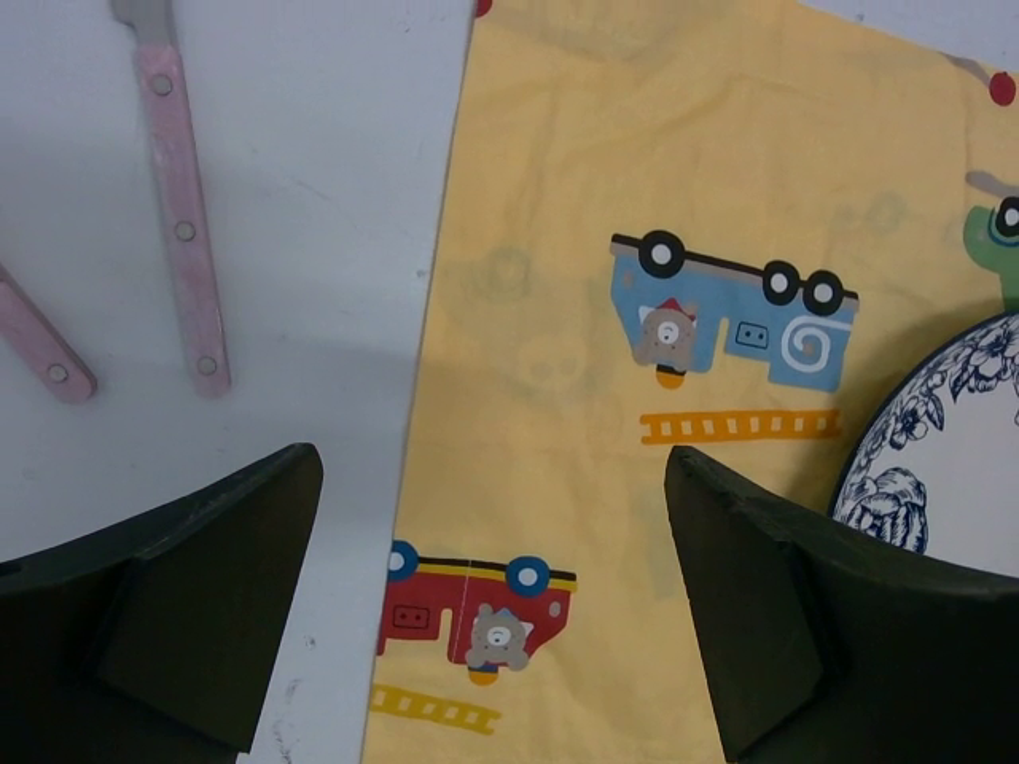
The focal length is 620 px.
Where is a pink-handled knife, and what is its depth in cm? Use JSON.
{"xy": [34, 338], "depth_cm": 20.6}
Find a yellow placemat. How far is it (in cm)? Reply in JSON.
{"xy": [766, 131], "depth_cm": 24.4}
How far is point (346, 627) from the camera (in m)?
0.248
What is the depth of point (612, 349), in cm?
24.8
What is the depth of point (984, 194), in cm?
26.8
